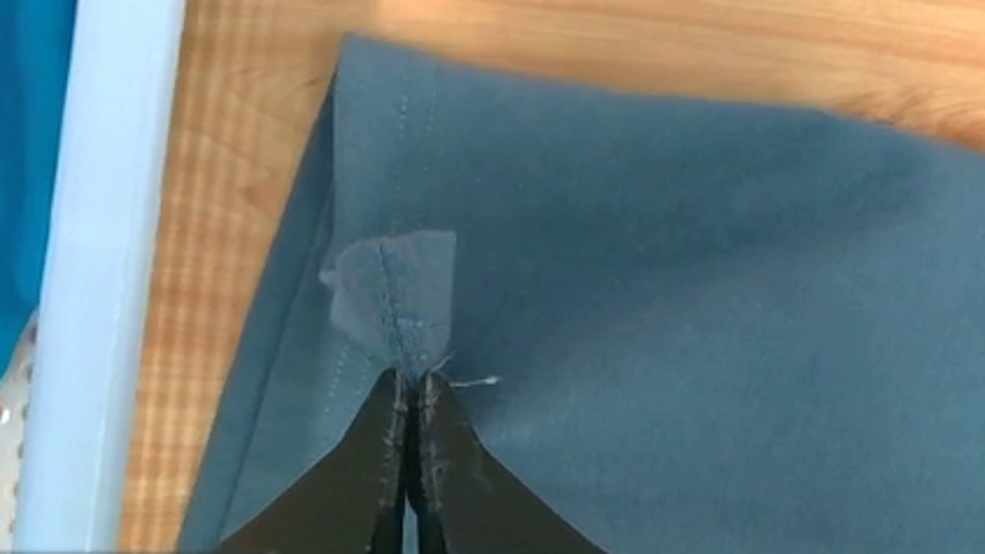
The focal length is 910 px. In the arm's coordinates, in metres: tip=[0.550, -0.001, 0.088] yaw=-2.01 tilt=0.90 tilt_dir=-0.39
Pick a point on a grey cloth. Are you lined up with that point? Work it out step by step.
Grey cloth: at (799, 343)
Going straight down, the gripper lands at: (432, 374)
Gap right in the image ≈ 0.087 m
Gap up in the image ≈ 0.008 m
Image right, in the arm's axes = (cos(yaw), sin(yaw)) = (cos(-2.01), sin(-2.01)) = (-0.425, -0.905)
Image up, in the arm's axes = (-sin(yaw), cos(yaw)) = (0.905, -0.425)
Move = gap right * image right + gap up * image up = 0.087 * (-0.425, -0.905) + 0.008 * (0.905, -0.425) = (-0.030, -0.082) m
Target = tip + move = (0.550, -0.001) + (-0.030, -0.082) = (0.520, -0.083) m
Distance to move = sqrt((-0.030)^2 + (-0.082)^2) = 0.087 m
Lined up (within 0.02 m)? 0.087 >= 0.02, so no
